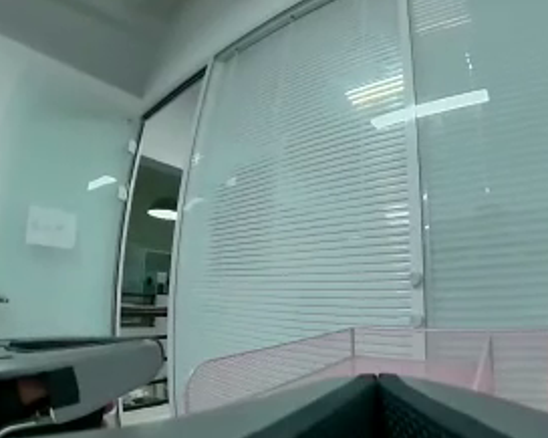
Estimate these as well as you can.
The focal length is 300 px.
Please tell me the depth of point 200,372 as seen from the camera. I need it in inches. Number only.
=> 10.1
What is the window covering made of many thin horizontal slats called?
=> Blinds
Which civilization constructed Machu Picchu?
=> The Inca civilization
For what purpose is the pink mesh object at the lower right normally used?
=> It is normally used for holding and organizing small items, such as stationery.
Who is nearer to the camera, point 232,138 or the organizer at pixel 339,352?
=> organizer at pixel 339,352
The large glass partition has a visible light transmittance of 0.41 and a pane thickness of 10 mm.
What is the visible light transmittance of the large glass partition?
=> The visible light transmittance of the glass partition is 0.41.
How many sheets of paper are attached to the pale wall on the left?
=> There is one sheet of paper attached to the wall.
